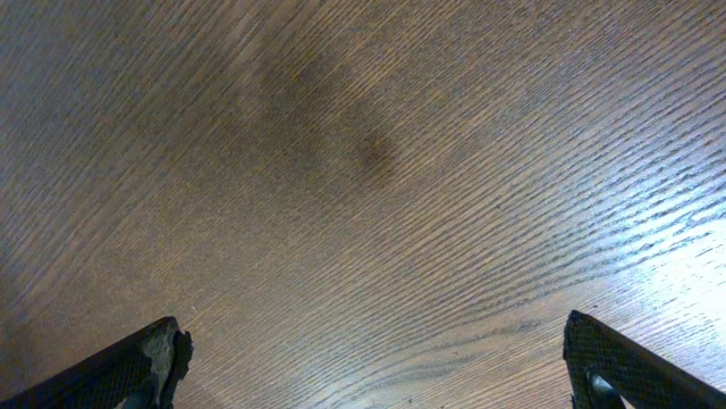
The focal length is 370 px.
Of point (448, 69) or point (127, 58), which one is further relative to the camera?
point (127, 58)

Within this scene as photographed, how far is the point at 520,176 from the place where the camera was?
0.155 metres

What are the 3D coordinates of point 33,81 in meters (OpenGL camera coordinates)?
(-0.165, 0.062, -0.184)

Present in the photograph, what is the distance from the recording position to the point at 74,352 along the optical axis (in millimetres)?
240

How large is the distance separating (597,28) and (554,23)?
15 millimetres

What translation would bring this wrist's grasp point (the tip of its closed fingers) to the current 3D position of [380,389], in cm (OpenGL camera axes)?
(1.2, -6.8, -10.8)

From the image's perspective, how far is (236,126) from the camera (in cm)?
17.2

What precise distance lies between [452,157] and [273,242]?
9.6 cm

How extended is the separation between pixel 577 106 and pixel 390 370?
6.12 inches

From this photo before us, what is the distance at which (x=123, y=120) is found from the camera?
18.2cm

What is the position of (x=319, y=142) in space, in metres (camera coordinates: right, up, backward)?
(-0.018, 0.027, -0.167)

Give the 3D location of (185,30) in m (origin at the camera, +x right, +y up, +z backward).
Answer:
(-0.078, 0.077, -0.162)

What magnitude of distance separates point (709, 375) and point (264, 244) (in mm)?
217

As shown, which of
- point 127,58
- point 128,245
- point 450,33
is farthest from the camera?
point 128,245

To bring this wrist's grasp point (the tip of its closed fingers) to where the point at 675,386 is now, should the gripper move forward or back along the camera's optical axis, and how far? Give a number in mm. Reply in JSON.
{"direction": "back", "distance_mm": 35}

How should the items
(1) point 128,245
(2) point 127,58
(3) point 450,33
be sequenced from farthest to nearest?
(1) point 128,245, (2) point 127,58, (3) point 450,33

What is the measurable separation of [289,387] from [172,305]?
83 mm

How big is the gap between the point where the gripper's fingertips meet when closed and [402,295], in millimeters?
91

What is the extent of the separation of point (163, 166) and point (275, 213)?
6.2 cm

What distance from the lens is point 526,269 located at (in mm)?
167

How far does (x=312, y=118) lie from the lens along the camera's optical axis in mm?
164

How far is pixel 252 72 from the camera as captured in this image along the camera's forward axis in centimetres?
16.3

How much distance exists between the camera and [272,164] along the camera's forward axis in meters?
0.174

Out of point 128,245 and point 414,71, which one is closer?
point 414,71

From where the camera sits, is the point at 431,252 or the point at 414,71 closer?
the point at 414,71

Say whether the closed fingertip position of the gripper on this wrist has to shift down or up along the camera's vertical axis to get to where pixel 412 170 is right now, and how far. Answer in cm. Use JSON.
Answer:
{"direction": "up", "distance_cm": 4.9}

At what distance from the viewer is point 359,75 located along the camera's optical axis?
0.509ft
